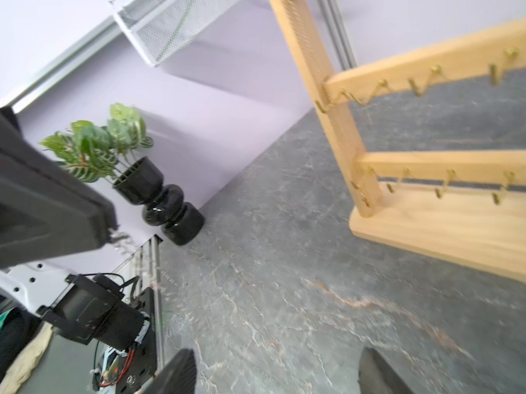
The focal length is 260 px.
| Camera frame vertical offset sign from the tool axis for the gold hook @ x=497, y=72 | up |
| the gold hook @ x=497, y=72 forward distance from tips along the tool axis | 10.9 centimetres |
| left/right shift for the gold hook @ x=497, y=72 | right: 12.9 centimetres |
